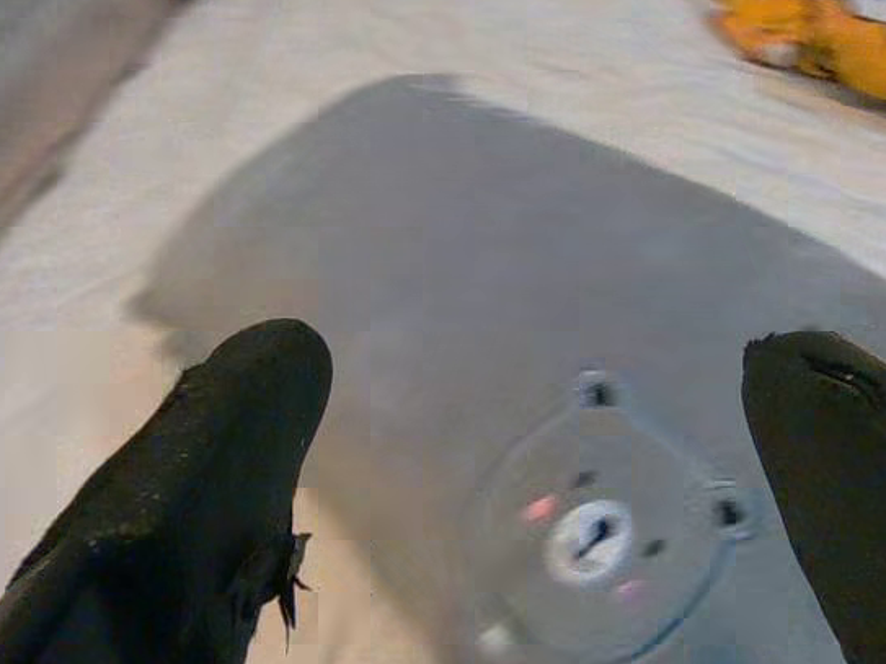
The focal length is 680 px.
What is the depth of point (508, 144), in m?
0.340
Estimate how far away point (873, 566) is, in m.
0.072
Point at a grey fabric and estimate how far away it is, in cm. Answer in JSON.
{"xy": [477, 255], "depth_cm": 28.2}
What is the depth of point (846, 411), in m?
0.078
